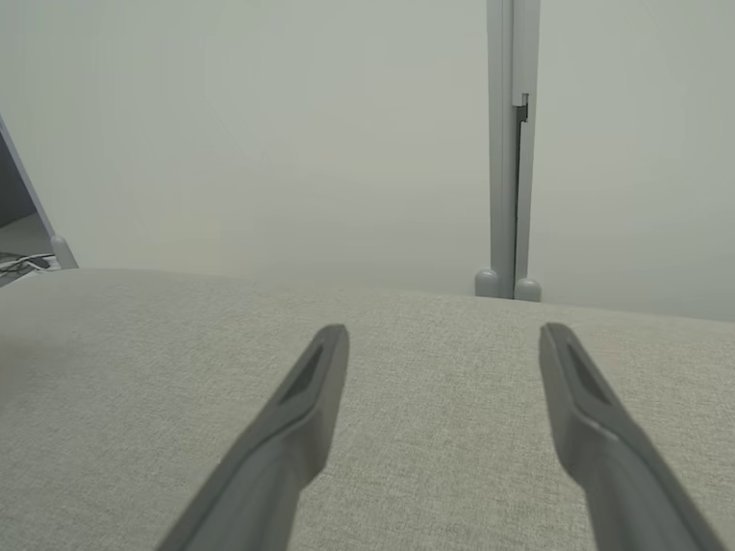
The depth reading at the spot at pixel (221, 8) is 728 mm.
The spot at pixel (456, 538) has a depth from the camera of 216 mm.
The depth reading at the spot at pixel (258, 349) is 389 mm.
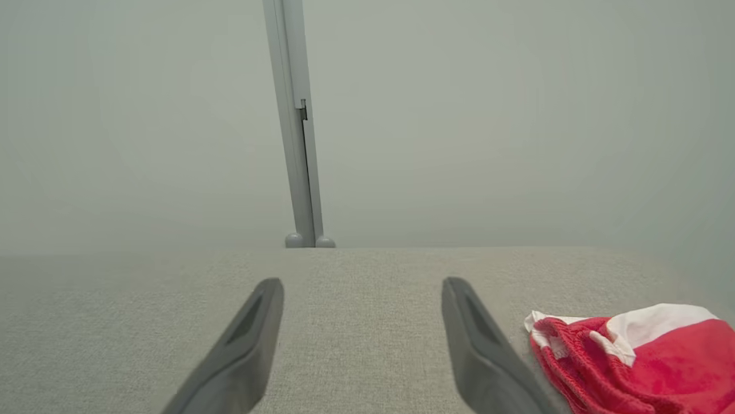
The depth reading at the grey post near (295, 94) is 713 mm.
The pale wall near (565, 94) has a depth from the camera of 672 mm.
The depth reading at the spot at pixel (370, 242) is 804 mm.
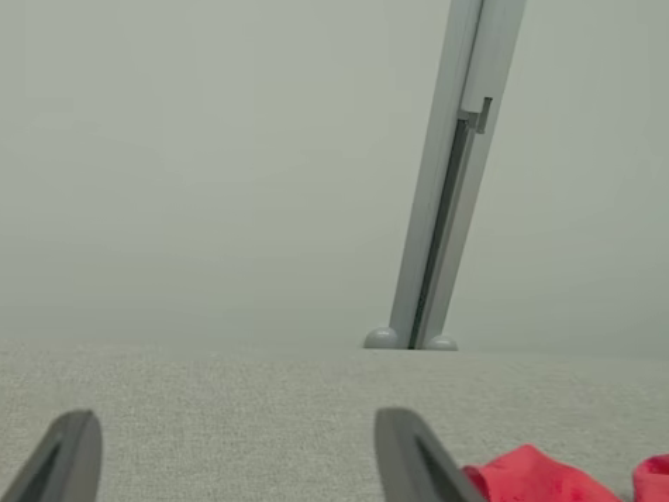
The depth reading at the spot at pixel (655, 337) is 879 mm.
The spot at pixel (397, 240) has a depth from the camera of 800 mm.
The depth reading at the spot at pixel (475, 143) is 766 mm.
